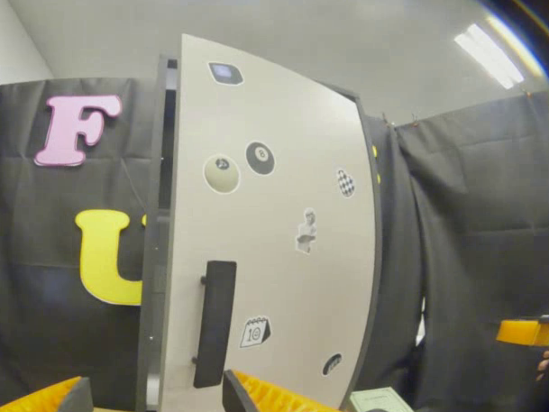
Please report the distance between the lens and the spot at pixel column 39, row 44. 133 cm
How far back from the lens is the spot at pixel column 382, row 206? 139 cm
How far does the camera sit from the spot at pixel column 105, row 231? 74 cm
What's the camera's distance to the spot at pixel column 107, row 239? 74 cm
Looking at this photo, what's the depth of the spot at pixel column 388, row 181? 143 cm
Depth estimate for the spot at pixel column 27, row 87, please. 73 cm
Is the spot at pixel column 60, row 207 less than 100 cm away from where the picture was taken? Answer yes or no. yes
